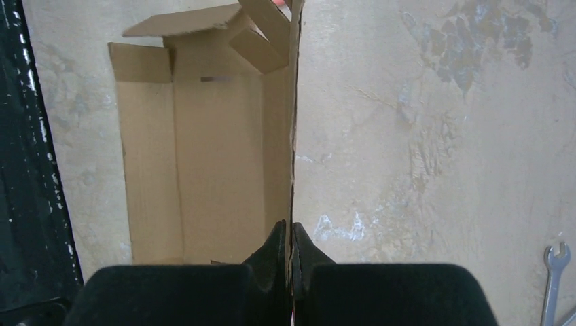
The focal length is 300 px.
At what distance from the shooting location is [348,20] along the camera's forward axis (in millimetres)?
310

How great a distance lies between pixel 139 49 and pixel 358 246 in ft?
0.986

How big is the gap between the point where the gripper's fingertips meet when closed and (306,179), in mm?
172

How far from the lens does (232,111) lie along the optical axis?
27.5 centimetres

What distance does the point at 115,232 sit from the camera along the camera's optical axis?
0.288m

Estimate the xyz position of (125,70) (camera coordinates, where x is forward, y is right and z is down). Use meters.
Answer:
(0.271, -0.156, -0.089)

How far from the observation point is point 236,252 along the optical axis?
0.949ft

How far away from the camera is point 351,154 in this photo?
322mm

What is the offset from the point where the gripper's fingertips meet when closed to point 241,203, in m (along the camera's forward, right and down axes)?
(0.137, -0.047, 0.000)

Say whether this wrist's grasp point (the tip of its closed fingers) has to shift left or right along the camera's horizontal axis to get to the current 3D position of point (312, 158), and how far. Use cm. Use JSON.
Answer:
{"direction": "right", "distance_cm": 2.2}

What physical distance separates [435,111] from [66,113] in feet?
1.245

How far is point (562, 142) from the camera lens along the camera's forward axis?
36.8 centimetres

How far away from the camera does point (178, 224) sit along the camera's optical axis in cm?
28.6

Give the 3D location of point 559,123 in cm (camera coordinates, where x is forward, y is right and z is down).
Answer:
(36.4, 33.3, -5.4)

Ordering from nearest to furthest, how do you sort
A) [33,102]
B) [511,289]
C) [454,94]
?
[33,102]
[454,94]
[511,289]

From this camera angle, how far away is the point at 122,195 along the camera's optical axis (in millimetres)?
287

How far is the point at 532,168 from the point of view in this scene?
36.3cm

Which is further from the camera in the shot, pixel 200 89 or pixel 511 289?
pixel 511 289

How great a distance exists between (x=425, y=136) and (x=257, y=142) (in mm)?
195

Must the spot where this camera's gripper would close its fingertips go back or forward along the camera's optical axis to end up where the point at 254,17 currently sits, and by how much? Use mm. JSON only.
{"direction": "forward", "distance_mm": 33}

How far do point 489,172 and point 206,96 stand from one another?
1.103 feet

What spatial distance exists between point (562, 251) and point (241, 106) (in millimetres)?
442

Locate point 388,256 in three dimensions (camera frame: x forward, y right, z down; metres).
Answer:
(0.339, 0.110, 0.104)

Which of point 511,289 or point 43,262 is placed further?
point 511,289

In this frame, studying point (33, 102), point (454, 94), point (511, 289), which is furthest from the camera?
point (511, 289)

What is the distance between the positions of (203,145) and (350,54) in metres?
0.180
